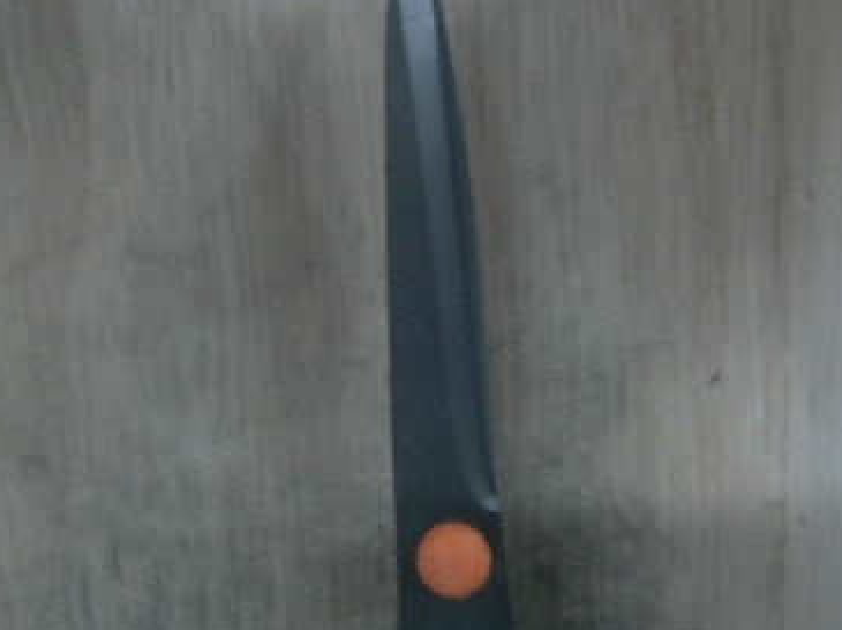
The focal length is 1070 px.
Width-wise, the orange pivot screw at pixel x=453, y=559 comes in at 1.0cm.
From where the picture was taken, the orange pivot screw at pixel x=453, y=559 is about 14.2cm away.
